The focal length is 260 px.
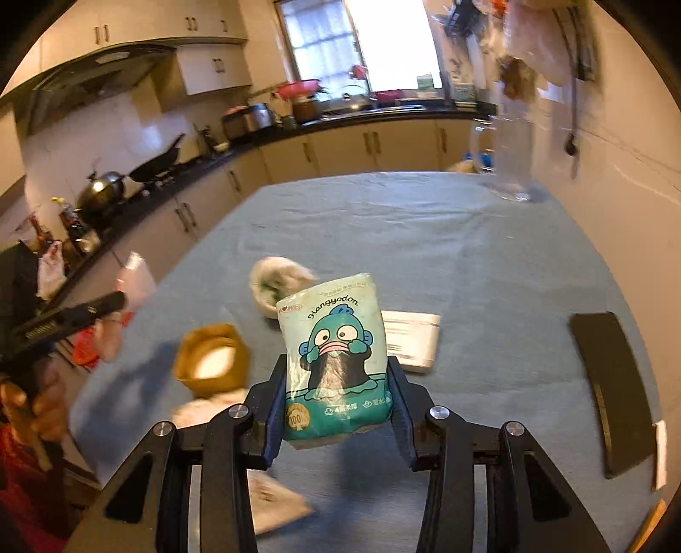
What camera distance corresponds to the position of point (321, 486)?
14.1 cm

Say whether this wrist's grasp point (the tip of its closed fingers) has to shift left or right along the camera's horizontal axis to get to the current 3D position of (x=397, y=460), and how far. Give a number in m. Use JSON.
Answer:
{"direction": "right", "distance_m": 0.040}

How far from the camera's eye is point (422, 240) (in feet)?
1.063

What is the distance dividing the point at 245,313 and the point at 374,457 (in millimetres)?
208

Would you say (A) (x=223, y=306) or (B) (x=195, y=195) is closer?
(A) (x=223, y=306)

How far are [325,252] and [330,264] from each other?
3.0cm

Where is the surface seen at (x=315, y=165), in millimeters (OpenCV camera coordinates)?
(-123, -786, 1462)

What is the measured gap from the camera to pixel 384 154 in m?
1.297

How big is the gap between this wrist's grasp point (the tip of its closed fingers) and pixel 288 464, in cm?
9.7

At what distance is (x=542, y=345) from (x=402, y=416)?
18.9 cm

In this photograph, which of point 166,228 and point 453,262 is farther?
point 166,228

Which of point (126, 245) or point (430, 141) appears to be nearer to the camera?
point (126, 245)

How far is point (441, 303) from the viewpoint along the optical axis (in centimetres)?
24.1

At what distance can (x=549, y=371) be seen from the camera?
0.157m

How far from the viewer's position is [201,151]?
1512 mm

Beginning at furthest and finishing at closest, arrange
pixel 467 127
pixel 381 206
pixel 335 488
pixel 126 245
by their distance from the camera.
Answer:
pixel 467 127 → pixel 126 245 → pixel 381 206 → pixel 335 488

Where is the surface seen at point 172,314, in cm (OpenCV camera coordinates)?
(-23.0, 3.0, 31.6)

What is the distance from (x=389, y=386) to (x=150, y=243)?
112.2 cm

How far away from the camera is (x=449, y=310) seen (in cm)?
23.2

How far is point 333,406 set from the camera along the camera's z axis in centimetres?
9.1

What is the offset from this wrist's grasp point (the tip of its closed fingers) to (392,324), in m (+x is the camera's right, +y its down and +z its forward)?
(0.047, -0.010, 0.088)

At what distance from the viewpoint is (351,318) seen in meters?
0.114

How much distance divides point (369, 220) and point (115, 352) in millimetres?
377

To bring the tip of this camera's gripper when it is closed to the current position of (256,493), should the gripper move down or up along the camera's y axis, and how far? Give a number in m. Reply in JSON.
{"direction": "down", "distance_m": 0.081}

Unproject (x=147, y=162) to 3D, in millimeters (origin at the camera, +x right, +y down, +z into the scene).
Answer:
(-922, -643, 903)

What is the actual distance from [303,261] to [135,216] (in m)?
0.905

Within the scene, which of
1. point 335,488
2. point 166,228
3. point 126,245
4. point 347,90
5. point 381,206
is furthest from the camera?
point 347,90
